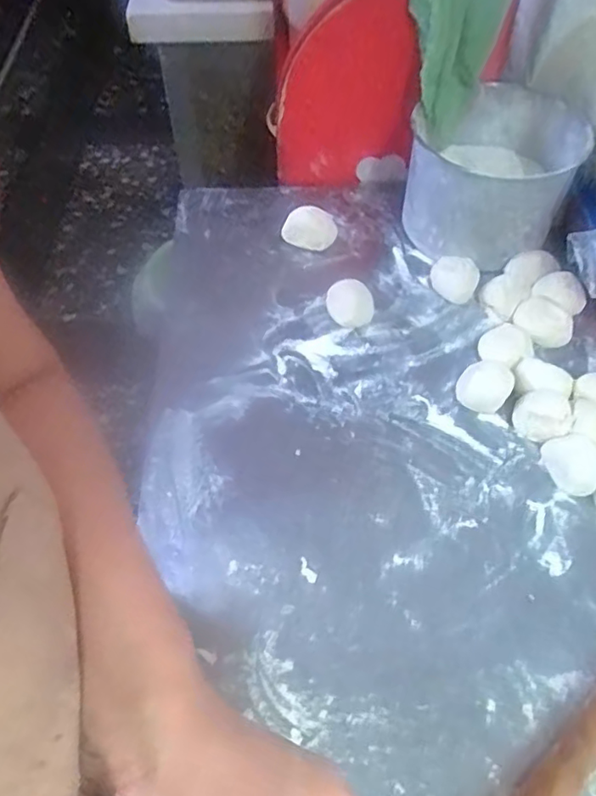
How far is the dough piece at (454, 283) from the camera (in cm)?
72.9
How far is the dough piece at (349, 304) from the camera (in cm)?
70.0
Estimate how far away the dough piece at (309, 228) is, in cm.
78.3
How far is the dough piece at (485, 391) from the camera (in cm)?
64.0
